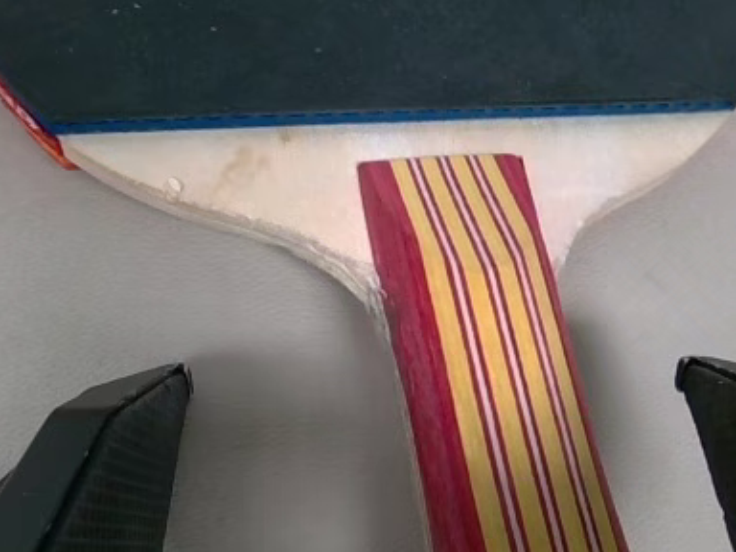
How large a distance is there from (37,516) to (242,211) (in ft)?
0.19

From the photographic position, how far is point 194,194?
0.359 ft

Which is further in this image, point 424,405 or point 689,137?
point 689,137

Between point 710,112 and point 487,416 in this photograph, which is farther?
point 710,112

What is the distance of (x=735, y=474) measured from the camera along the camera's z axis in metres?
0.09

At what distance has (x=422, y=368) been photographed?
97mm

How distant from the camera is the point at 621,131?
13.2 cm

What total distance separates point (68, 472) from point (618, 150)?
0.334ft

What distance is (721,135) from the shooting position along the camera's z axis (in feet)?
0.53

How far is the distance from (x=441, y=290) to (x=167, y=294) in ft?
0.14

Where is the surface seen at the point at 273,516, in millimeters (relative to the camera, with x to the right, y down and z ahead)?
(-13, 34, 105)

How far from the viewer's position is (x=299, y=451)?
111 mm

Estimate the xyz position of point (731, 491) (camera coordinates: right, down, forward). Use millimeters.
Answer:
(43, 25, 88)

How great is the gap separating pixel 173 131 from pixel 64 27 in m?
0.02

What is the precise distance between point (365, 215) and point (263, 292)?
0.069ft

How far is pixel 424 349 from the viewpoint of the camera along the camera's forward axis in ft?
0.32

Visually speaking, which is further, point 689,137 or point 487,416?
point 689,137

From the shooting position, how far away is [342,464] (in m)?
0.11

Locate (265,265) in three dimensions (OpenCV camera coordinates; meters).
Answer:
(-0.017, -0.002, 0.123)

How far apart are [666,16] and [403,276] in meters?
0.08

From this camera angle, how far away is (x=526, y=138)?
12.7 cm
